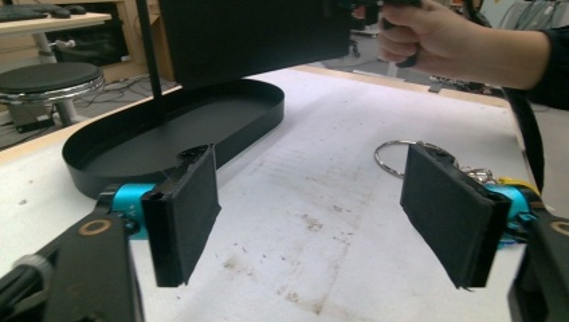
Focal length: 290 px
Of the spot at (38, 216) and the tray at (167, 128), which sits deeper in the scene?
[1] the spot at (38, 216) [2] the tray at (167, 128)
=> [2] the tray at (167, 128)
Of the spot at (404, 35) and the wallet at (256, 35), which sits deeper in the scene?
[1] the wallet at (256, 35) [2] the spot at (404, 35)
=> [2] the spot at (404, 35)
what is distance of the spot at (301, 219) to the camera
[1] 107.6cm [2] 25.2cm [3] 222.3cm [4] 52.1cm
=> [2] 25.2cm
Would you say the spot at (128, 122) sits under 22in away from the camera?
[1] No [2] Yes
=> [2] Yes
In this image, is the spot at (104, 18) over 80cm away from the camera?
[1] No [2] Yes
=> [2] Yes
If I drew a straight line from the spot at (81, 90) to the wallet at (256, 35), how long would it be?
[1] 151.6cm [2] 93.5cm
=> [2] 93.5cm
